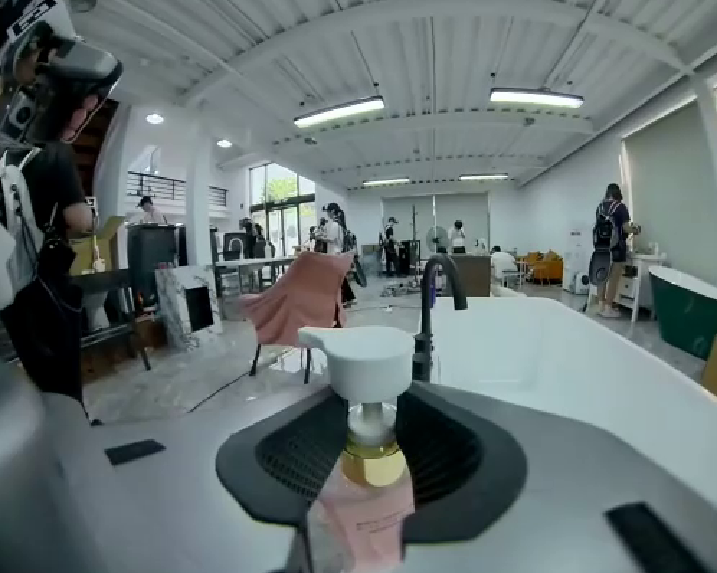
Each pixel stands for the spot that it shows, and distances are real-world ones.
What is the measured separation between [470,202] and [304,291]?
5001 millimetres

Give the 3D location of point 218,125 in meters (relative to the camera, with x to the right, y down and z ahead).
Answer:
(-1.934, -2.109, 2.235)

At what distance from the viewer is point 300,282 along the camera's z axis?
1.212m

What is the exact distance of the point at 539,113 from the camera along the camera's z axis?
6.573 feet

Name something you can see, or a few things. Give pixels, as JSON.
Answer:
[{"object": "pink-labelled pump bottle", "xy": [367, 471]}]

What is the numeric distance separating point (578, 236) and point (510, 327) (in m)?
3.812

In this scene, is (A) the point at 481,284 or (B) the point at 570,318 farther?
(A) the point at 481,284

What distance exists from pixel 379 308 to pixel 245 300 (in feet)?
6.514

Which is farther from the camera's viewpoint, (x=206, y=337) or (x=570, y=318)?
(x=206, y=337)

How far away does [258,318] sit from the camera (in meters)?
1.370

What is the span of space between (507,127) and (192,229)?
15.795 ft

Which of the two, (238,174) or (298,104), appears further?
(238,174)

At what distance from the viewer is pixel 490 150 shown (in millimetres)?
3460

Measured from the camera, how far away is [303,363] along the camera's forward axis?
168.2cm

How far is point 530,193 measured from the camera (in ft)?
13.499

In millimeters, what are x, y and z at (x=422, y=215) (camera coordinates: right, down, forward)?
(1536, -1720, 4918)

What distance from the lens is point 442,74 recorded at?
67.83 inches

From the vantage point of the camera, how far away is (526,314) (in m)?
0.928
